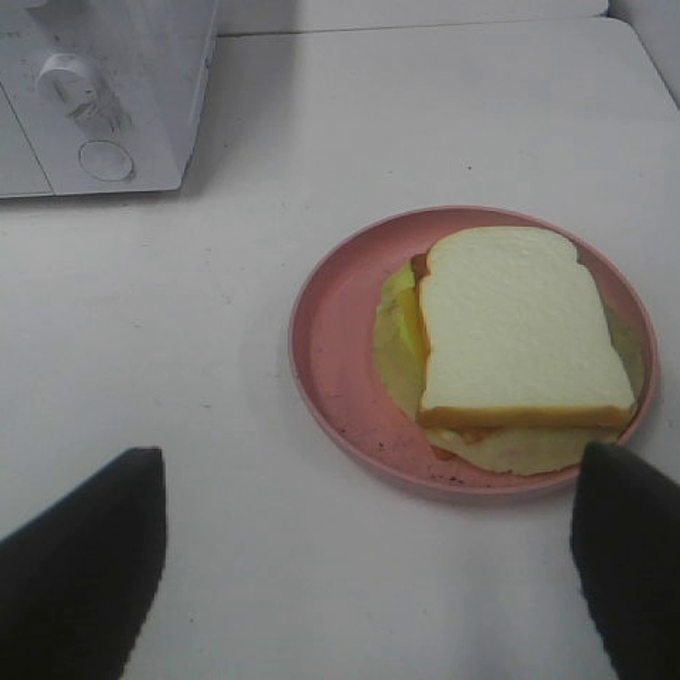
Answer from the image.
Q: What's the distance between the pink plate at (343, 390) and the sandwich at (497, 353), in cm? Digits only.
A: 9
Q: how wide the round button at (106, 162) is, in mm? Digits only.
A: 36
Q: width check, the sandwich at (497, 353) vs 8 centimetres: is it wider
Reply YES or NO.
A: YES
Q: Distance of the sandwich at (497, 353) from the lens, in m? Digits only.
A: 0.37
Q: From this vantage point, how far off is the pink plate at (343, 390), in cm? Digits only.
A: 41
